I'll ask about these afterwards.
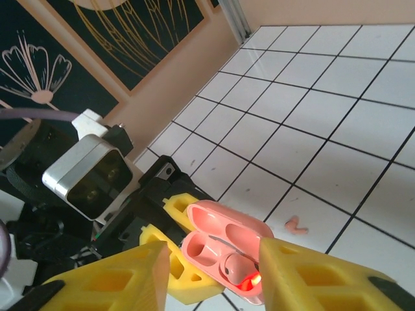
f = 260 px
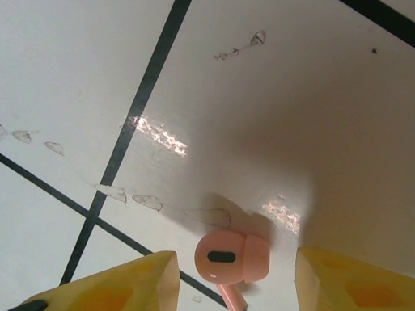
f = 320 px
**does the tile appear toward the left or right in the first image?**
Right.

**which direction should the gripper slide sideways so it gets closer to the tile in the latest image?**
Left.

